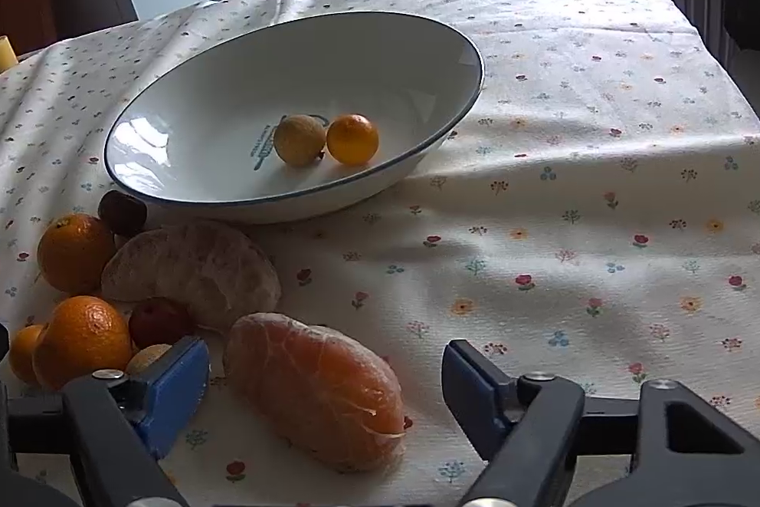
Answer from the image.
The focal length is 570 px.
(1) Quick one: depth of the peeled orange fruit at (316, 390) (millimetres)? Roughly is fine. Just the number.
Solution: 172
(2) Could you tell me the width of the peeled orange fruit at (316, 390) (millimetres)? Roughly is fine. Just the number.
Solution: 40
